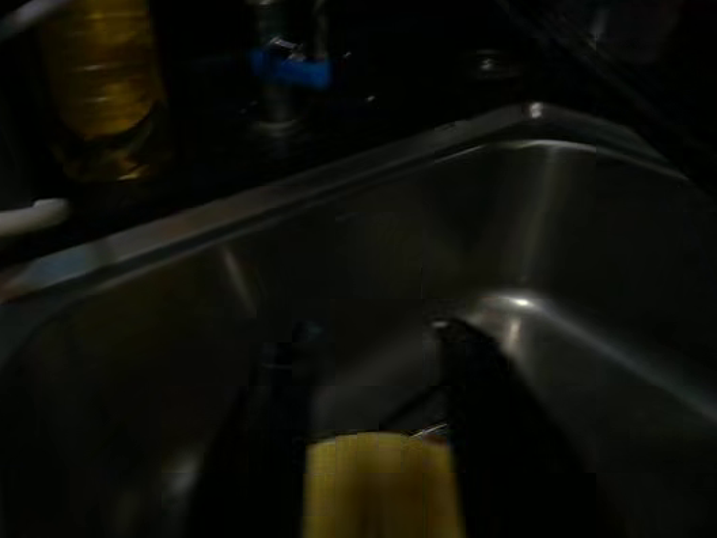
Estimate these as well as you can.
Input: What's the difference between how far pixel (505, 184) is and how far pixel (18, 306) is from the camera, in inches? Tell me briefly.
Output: The gap is 8.0in.
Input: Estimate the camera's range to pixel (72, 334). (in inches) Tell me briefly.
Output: I'd say 11.9in.
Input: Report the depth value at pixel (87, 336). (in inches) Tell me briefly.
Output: I'd say 12.2in.
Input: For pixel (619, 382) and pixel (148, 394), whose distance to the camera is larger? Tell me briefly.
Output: The more distant is pixel (619, 382).
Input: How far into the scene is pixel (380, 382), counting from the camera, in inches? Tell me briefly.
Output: Depth: 19.1in.
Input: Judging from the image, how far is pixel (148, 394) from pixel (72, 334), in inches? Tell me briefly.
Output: That's roughly 2.7in.
